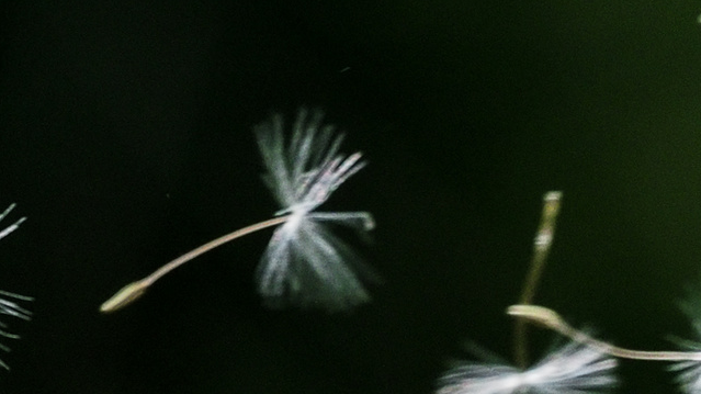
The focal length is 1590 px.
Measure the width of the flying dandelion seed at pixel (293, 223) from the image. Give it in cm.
1.0
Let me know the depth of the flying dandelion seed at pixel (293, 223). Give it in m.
0.088
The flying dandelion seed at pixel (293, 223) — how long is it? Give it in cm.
1.6
